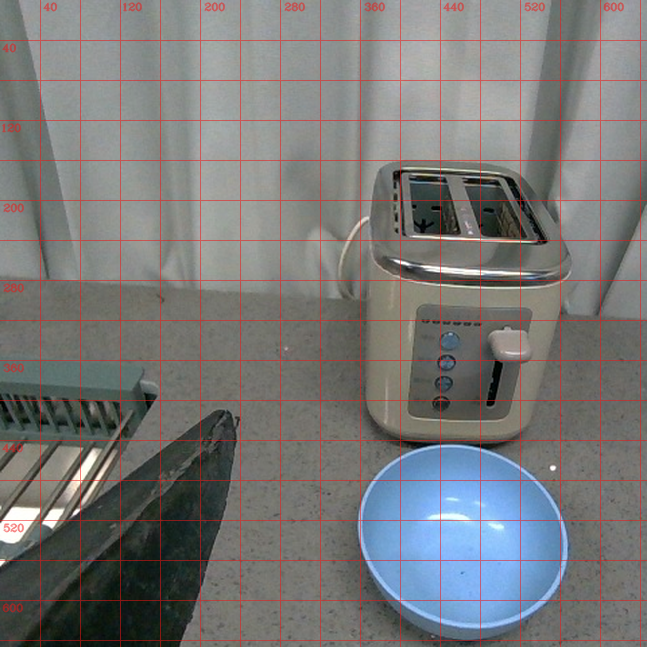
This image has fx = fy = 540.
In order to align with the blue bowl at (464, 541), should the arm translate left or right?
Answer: right
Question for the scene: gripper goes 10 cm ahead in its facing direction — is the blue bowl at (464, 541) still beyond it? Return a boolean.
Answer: True
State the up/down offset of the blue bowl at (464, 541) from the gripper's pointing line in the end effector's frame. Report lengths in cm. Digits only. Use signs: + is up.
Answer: -26.8
